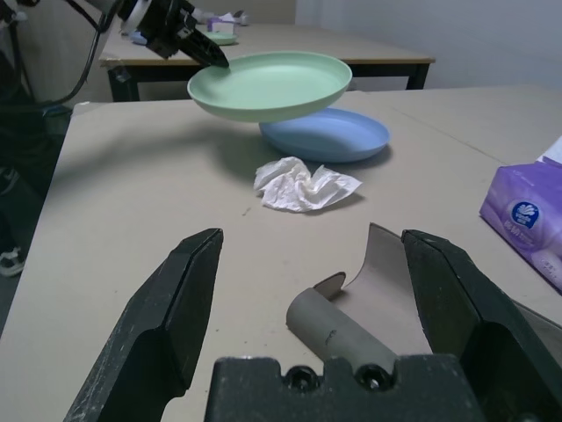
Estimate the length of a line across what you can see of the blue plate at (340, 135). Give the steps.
True span ≈ 18.1 cm
Edges: (263, 135), (389, 135)
Span in the image = 389 - 263 = 126 px
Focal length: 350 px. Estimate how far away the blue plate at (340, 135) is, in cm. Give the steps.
Depth = focal length × true span / span in the image = 350 × 18.1 / 126 = 50.3 cm
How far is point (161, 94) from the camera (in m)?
1.133
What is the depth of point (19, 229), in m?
1.207
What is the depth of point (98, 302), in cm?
23.0
